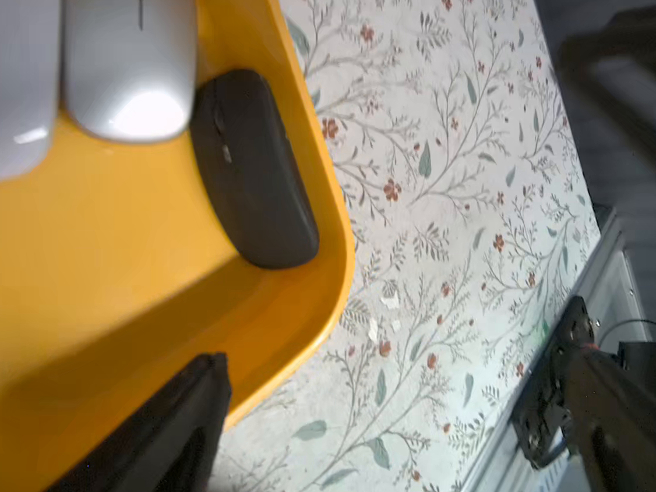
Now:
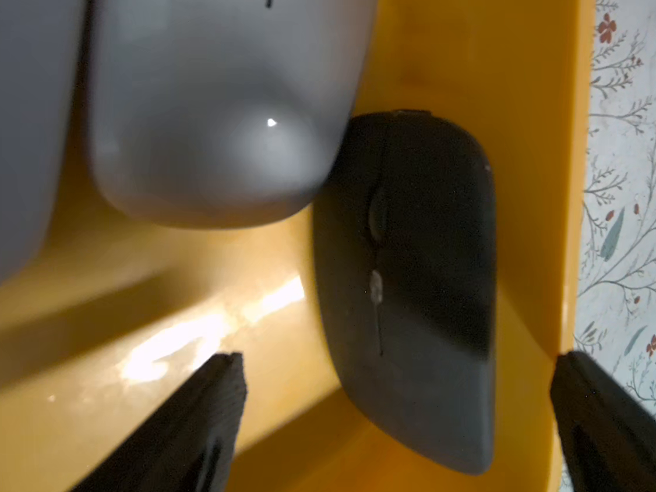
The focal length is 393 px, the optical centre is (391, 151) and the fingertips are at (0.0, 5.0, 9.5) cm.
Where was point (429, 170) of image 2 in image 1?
[237, 89]
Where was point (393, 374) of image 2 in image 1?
[249, 198]
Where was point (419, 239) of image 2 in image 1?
[239, 120]
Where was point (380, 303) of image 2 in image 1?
[231, 162]
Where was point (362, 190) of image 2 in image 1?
[209, 110]
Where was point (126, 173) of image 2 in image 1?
[86, 117]
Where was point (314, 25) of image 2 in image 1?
[164, 37]
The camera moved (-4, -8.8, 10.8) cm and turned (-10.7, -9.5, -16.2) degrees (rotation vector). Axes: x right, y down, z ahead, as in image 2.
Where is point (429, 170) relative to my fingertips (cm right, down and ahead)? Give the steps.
In image 1: (237, 89)
Lens distortion: small
Corrected for the turn = (237, 89) rotated by (10.7, 9.5, 16.2) degrees = (335, -17)
Disparity in y = -17 − 170 = -187 px
Pixels from centre = -17 − 151 = -168 px
Depth = (focal length × move down − pixels from centre × move ahead) / disparity = (393 × (-8.8) − (-168) × 10.8) / (-187) = (-3458.4 − (-1814.4)) / (-187) = -1644 / (-187) = 8.8 cm
Right of the camera = (x − centre x) × depth / focal length = (429 − 391) × 8.8 / 393 = 0.9 cm
Down from the camera = (y − centre y) × depth / focal length = (170 − 151) × 8.8 / 393 = 0.4 cm
From the fingertips = (right, down, depth) − fingertips = (0.9, 0.4, 8.8) − (0.0, 5.0, 9.5) = (0.9, -4.6, -0.7) cm
Would closing now pinch that exact spot? no
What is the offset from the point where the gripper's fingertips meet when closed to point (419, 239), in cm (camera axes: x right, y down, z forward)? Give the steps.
In image 1: (239, 120)
Lens distortion: small
Corrected for the turn = (239, 120) rotated by (10.7, 9.5, 16.2) degrees = (329, 16)
Disparity in y = 16 − 239 = -223 px
Pixels from centre = 16 − 151 = -135 px
Depth = (focal length × move down − pixels from centre × move ahead) / disparity = (393 × (-8.8) − (-135) × 10.8) / (-223) = (-3458.4 − (-1458)) / (-223) = -2000.4 / (-223) = 9.0 cm
Right of the camera = (x − centre x) × depth / focal length = (419 − 391) × 9.0 / 393 = 0.6 cm
Down from the camera = (y − centre y) × depth / focal length = (239 − 151) × 9.0 / 393 = 2.0 cm
From the fingertips = (right, down, depth) − fingertips = (0.6, 2.0, 9.0) − (0.0, 5.0, 9.5) = (0.6, -3.0, -0.5) cm
Would closing now pinch that exact spot? no
